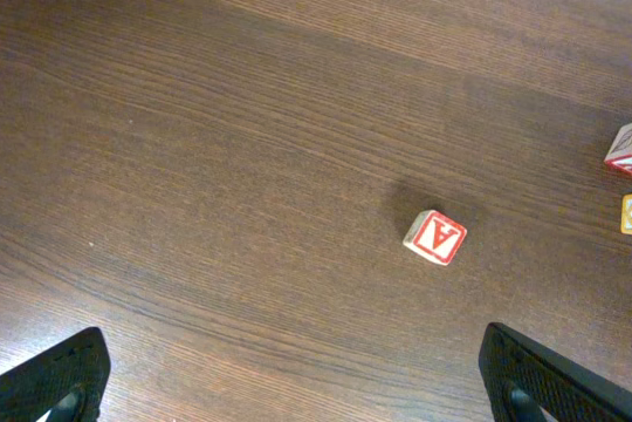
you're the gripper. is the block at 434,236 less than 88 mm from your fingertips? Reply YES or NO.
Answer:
NO
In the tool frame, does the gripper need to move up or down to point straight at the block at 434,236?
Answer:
down
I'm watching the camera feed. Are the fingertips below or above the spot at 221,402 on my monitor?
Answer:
above
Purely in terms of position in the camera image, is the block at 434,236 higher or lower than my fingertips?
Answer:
higher
